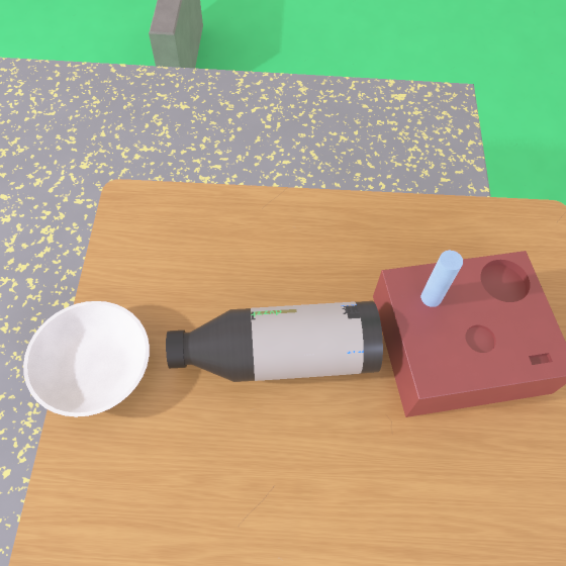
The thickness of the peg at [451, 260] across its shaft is 0.017 meters.
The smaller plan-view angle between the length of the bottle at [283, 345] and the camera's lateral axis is 5°.
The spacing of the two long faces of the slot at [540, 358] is 0.007 meters.
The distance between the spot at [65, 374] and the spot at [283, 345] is 0.186 meters.
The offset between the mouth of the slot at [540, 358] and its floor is 0.004 meters.
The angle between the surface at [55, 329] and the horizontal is 49°.
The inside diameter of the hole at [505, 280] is 0.041 meters.
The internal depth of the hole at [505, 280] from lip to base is 0.009 meters.
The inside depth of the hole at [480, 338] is 0.003 meters.
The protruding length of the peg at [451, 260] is 0.058 meters.
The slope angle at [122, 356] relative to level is 5°.
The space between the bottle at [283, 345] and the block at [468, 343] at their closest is 0.013 meters.
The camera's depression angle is 61°.
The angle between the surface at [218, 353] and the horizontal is 43°.
